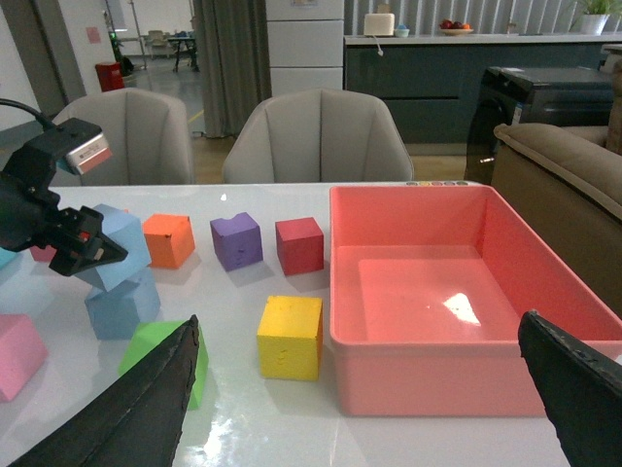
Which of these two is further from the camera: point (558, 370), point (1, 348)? Point (1, 348).
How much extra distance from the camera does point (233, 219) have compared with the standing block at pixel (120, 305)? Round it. 16 cm.
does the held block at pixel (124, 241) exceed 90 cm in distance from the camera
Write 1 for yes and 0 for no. 0
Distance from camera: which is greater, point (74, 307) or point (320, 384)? Point (74, 307).
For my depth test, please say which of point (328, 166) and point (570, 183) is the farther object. Point (570, 183).
